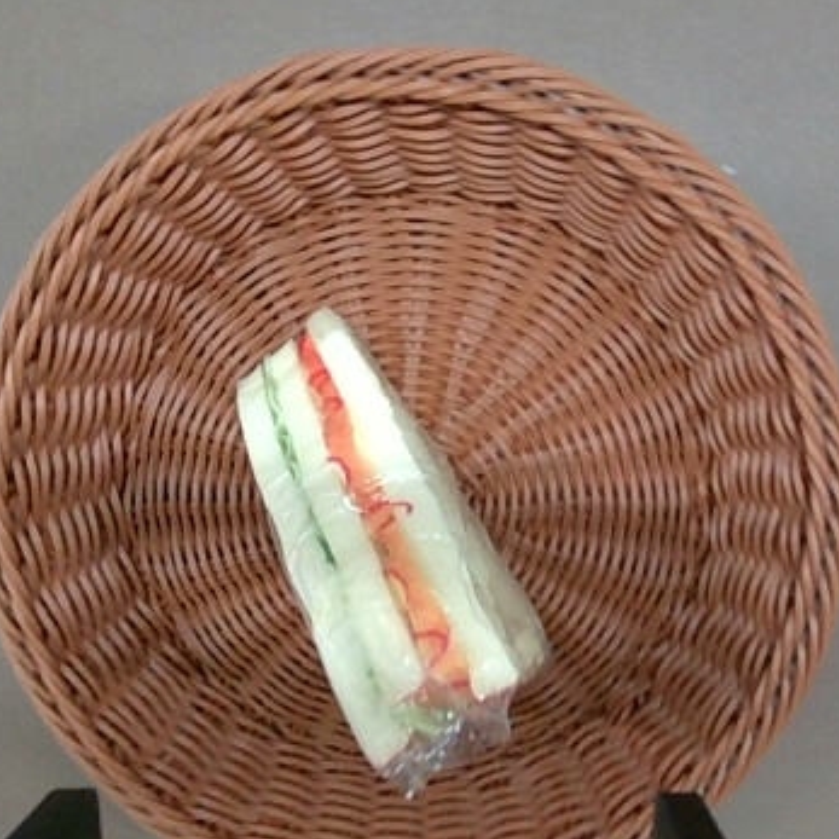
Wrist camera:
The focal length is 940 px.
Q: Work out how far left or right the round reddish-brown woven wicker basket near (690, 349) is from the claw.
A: right by 0.097 meters
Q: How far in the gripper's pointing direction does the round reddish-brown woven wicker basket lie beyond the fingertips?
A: about 0.183 meters
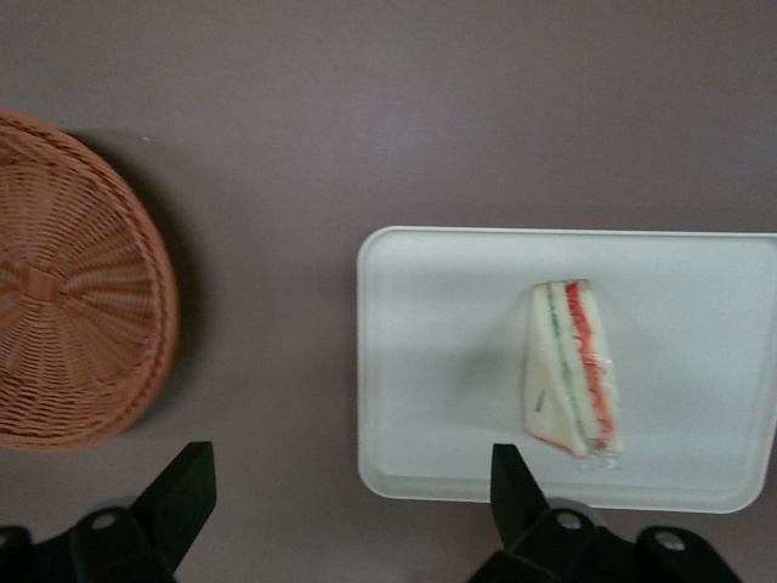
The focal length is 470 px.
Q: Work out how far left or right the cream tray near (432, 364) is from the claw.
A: right by 0.052 meters
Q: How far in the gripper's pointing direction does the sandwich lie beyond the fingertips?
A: about 0.182 meters
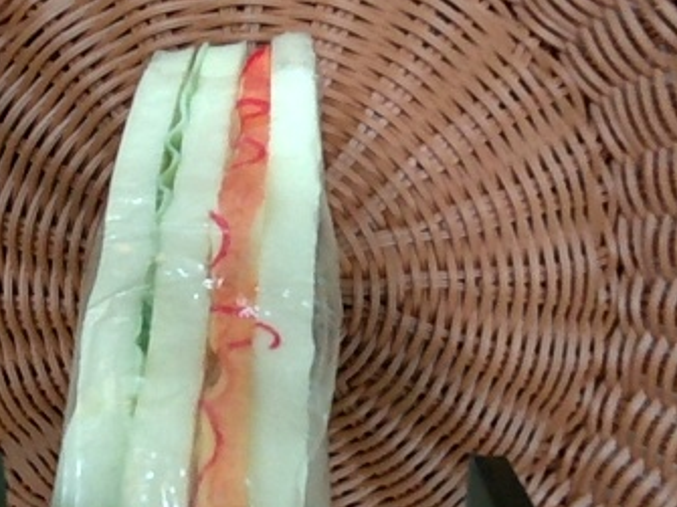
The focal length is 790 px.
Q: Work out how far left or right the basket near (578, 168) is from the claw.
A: right by 0.096 meters
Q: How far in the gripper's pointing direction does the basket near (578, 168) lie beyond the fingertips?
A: about 0.079 meters
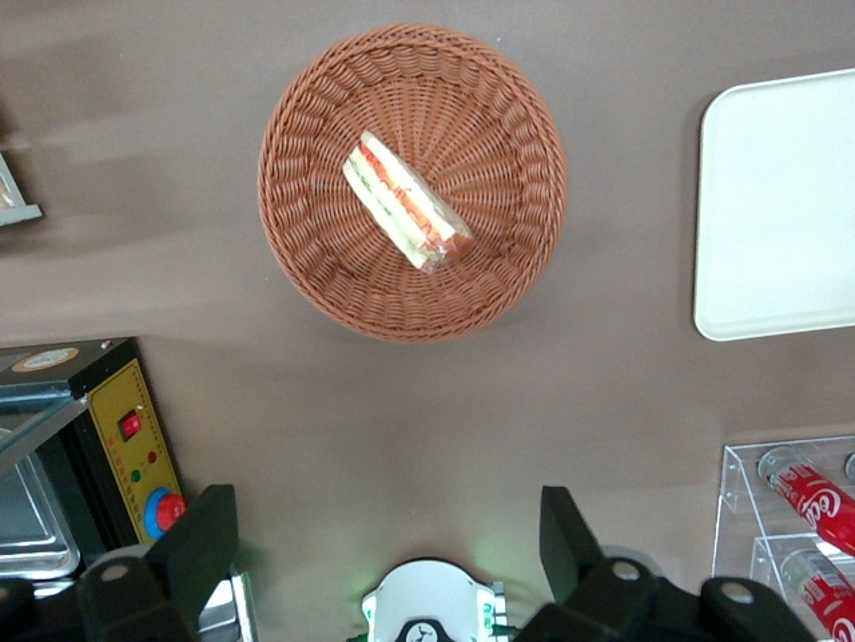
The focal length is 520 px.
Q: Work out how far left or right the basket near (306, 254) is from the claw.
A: left by 0.114 meters
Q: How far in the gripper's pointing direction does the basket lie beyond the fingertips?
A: about 0.388 meters
